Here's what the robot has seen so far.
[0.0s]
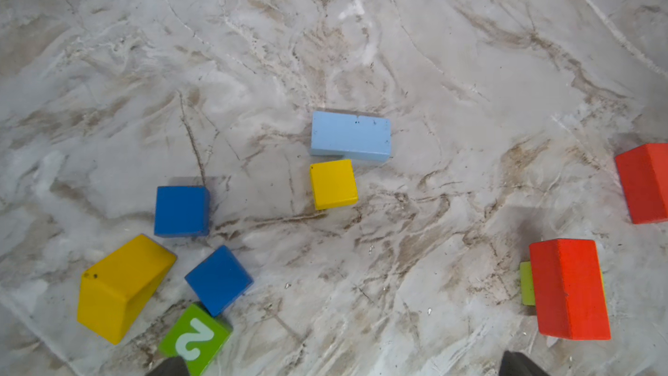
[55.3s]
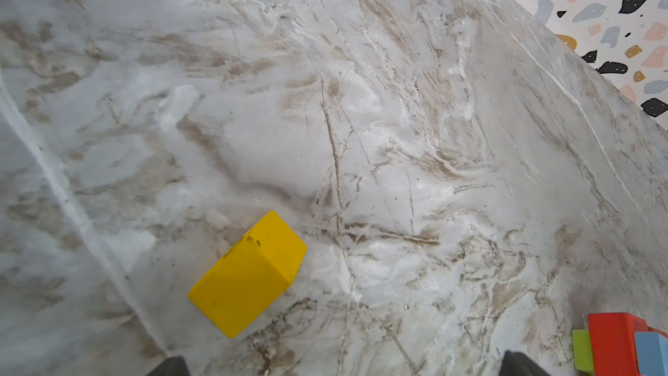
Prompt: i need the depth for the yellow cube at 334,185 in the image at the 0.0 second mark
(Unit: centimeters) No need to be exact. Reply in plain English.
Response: Depth: 23 cm.

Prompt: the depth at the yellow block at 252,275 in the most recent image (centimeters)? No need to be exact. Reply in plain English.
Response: The camera is 14 cm from the yellow block at 252,275 in the most recent image.

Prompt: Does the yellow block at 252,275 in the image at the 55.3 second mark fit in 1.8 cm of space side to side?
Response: No

